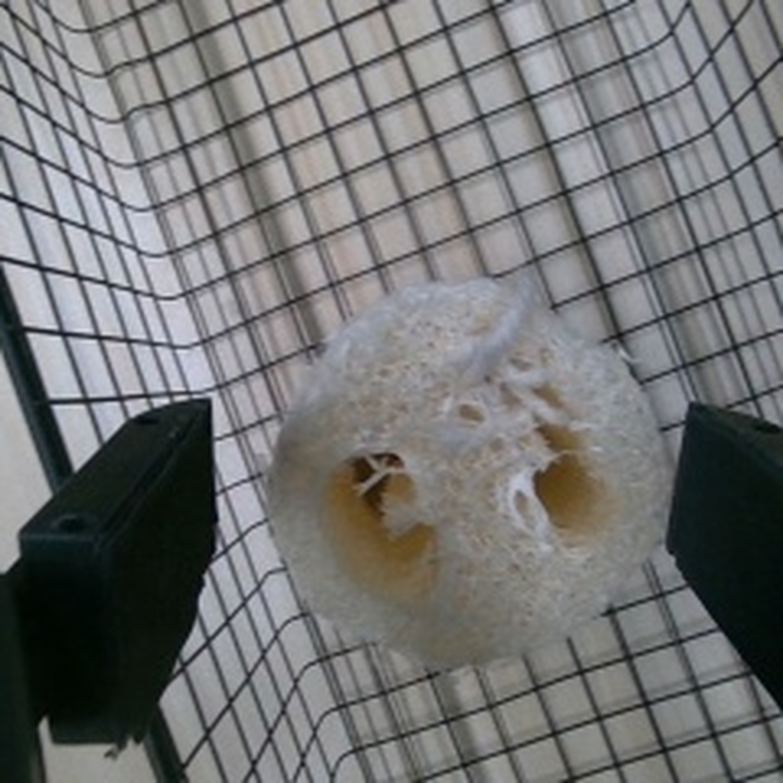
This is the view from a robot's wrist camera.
So how far away from us is the basket @ [230, 164] in this picture?

Approximately 192 millimeters.

So how far away from us is the loofah @ [468, 474] in this picture?

Approximately 88 millimeters.

Teleop here, how wide is the loofah @ [468, 474] so I can set the jaws?

Approximately 48 millimeters.

